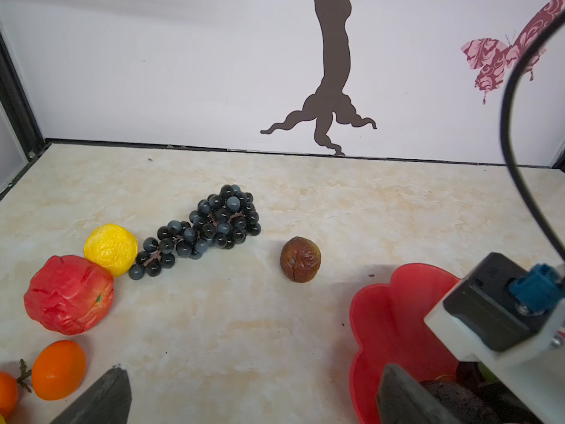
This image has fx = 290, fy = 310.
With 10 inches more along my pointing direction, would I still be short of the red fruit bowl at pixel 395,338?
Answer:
No
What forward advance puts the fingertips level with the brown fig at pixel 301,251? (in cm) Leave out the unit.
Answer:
22.6
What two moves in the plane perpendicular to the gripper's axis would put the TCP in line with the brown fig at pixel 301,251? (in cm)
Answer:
6.2 right, 9.4 down
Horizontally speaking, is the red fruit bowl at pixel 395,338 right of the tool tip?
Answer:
Yes
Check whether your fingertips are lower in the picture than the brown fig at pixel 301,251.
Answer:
Yes
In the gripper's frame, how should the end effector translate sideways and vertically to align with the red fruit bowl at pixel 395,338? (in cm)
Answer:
15.7 right, 15.6 down
